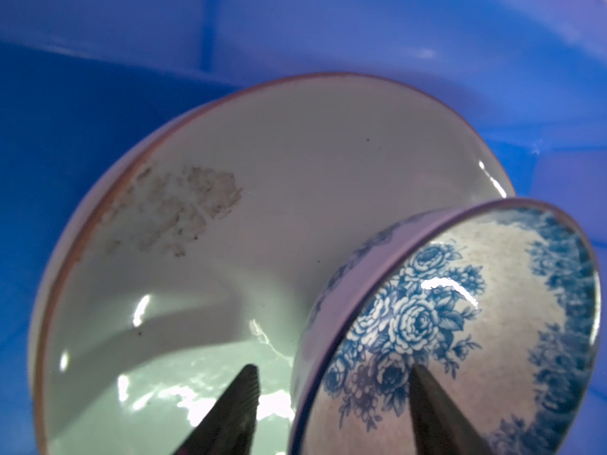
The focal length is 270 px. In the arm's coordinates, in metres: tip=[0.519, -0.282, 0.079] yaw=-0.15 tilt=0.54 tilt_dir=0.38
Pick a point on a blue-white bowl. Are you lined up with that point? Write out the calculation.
Blue-white bowl: pixel (469, 293)
Going straight down, the gripper lands at: (303, 337)
Offset right in the image: about 0.069 m
Offset up in the image: about 0.016 m
Image right, in the arm's axes = (cos(yaw), sin(yaw)) = (cos(-0.15), sin(-0.15)) = (0.989, -0.149)
Image up, in the arm's axes = (-sin(yaw), cos(yaw)) = (0.149, 0.989)
Move = offset right * image right + offset up * image up = 0.069 * (0.989, -0.149) + 0.016 * (0.149, 0.989) = (0.071, 0.006) m
Goal = tip + move = (0.519, -0.282) + (0.071, 0.006) = (0.590, -0.276) m
Length of the move = sqrt(0.071^2 + 0.006^2) = 0.071 m
Lined up (within 0.02 m)? 0.071 >= 0.02, so no
